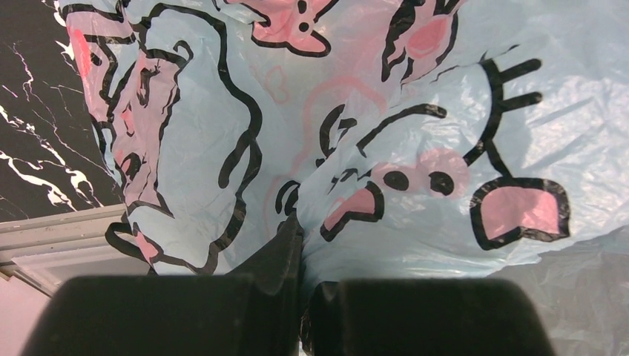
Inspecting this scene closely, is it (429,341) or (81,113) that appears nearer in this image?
(429,341)

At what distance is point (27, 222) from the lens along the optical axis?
1.187ft

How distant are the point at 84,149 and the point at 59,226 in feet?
0.457

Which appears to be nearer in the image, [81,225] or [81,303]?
[81,303]

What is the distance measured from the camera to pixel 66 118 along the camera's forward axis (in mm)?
269

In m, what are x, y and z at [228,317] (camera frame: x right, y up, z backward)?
(-0.008, -0.014, -0.032)

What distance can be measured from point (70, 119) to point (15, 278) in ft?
1.058

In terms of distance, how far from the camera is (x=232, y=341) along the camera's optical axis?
32mm

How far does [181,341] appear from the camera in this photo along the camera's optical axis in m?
0.030

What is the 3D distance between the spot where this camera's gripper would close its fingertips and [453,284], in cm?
11.7

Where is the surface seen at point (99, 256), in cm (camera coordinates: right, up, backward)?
(-26.7, -9.7, -40.5)

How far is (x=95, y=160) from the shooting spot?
300mm

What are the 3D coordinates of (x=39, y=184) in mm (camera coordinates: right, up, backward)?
(-273, -3, -321)

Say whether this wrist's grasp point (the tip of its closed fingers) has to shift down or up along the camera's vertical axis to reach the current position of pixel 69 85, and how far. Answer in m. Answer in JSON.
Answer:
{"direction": "up", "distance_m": 0.093}

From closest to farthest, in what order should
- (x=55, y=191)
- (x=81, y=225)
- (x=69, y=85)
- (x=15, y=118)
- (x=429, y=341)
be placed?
(x=429, y=341), (x=69, y=85), (x=15, y=118), (x=55, y=191), (x=81, y=225)

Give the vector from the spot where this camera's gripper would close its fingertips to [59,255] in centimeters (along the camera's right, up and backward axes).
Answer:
(-31.6, -7.7, -25.5)

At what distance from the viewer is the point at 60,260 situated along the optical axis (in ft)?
1.351

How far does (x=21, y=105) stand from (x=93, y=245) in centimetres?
19.4

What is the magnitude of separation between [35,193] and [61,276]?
17.0 cm

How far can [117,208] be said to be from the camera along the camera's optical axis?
1.129 feet

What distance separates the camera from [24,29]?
221mm

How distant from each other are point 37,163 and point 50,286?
256 millimetres

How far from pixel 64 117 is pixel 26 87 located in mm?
32

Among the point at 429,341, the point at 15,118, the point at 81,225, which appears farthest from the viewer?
the point at 81,225

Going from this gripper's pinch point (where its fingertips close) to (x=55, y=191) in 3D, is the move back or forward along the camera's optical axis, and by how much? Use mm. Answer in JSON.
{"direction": "forward", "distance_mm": 179}

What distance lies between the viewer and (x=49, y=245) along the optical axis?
392 mm

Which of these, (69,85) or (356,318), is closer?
(356,318)
